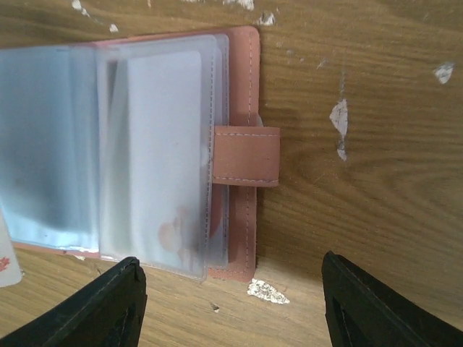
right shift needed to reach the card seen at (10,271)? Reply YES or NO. NO
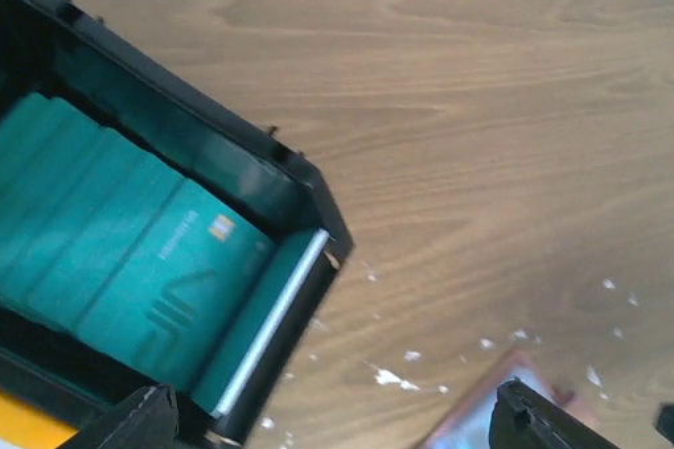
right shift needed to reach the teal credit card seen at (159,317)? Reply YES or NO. NO
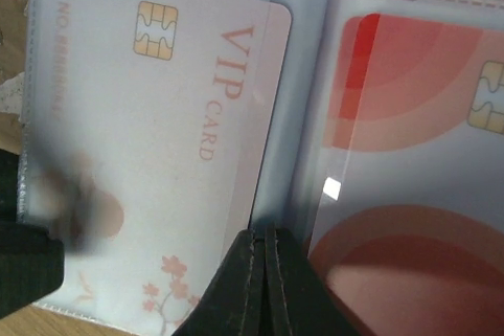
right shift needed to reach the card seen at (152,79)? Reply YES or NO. NO
